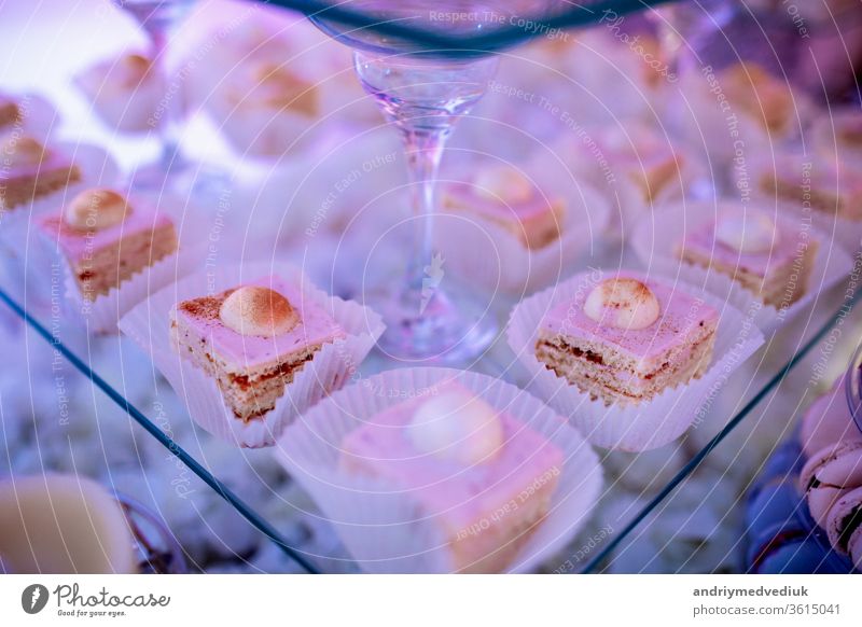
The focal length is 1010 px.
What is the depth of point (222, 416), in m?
0.368
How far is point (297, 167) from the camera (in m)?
0.482
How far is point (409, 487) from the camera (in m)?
0.330
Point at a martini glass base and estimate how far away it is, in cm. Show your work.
Location: (434, 328)
Edge pixels: (384, 321), (496, 335)
Apparent size = √((496 − 384)² + (335 − 321)²) = 113 px
Actual size ≈ 4.6 cm
Distance = focal length × actual size / apparent size = 1010 × 4.6 / 113 = 41.1 cm
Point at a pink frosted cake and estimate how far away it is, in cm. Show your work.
Location: (461, 472)
Edge pixels: (371, 418), (541, 519)
Apparent size = √((541 − 371)² + (519 − 418)²) = 198 px
Actual size ≈ 6.6 cm
Distance = focal length × actual size / apparent size = 1010 × 6.6 / 198 = 33.7 cm
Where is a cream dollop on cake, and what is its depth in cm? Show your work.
Location: (457, 429)
Edge pixels: (409, 422), (502, 435)
Apparent size = √((502 − 409)² + (435 − 422)²) = 94 px
Actual size ≈ 3.1 cm
Distance = focal length × actual size / apparent size = 1010 × 3.1 / 94 = 33.3 cm
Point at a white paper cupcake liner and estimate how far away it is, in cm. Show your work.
Location: (399, 513)
Edge pixels: (276, 455), (599, 487)
Apparent size = √((599 − 276)² + (487 − 455)²) = 325 px
Actual size ≈ 11.1 cm
Distance = focal length × actual size / apparent size = 1010 × 11.1 / 325 = 34.5 cm
